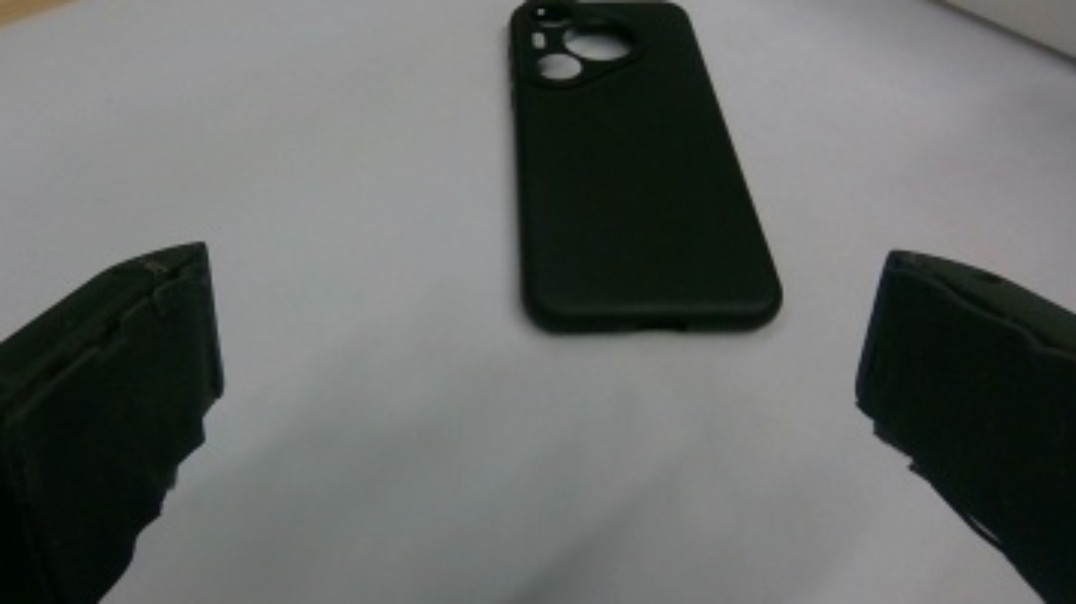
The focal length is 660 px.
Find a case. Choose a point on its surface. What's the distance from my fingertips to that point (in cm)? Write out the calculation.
Where the fingertips would meet: at (533, 292), depth: about 11.4 cm
Case: at (630, 170), depth: about 22.3 cm
Forward = object depth - fingertip depth = 22.3 - 11.4 = 10.9 cm
Right of the fingertips: about 4.2 cm
Down from the fingertips: about -3.4 cm
Total distance = sqrt(forward^2 + right^2 + down^2) = sqrt(10.9^2 + 4.2^2 + (-3.4)^2) = 12.2 cm
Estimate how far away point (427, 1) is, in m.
0.306
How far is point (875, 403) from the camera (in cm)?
8.8
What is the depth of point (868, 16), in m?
0.292
